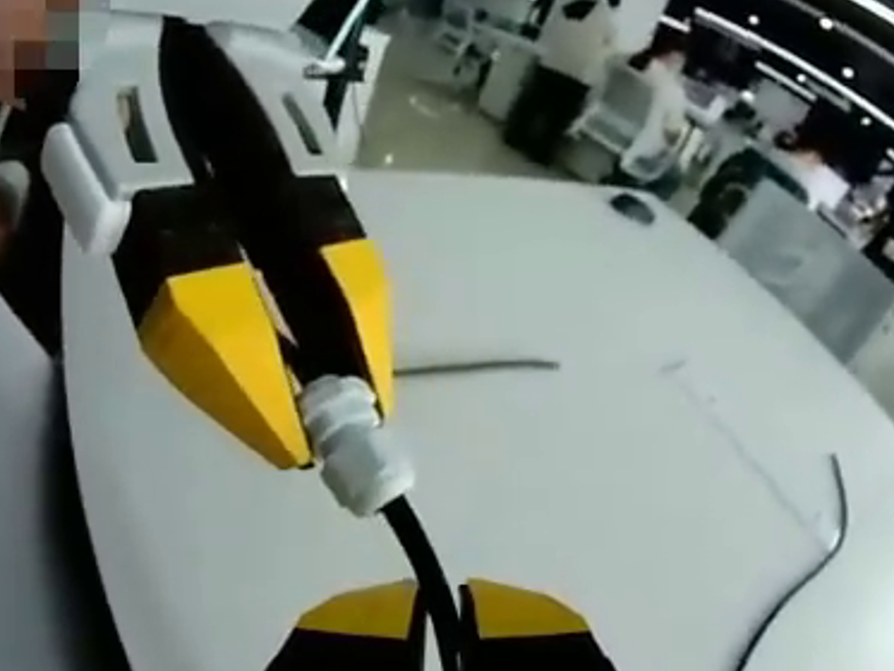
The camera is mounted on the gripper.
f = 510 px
Q: Please, the length of the gland, in inches?
A: 1.3 inches
Q: how wide would u say the gland is
Measure in inches.
A: 0.7 inches
